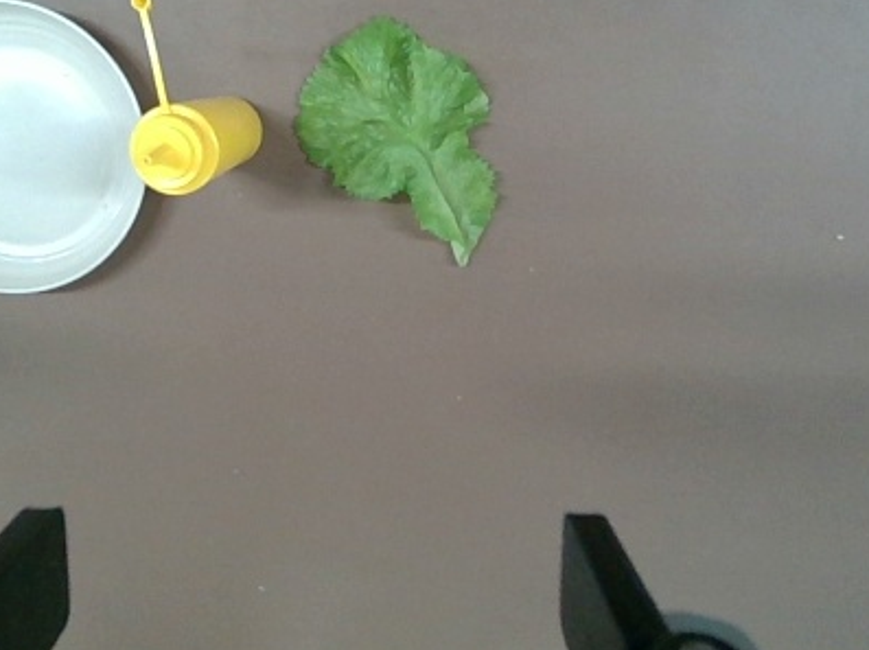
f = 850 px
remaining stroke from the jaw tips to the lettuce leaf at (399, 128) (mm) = 409
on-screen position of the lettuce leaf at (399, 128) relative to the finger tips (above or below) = above
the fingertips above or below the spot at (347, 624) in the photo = above
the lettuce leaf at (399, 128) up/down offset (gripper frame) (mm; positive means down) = -77
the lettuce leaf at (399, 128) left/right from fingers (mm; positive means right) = 29
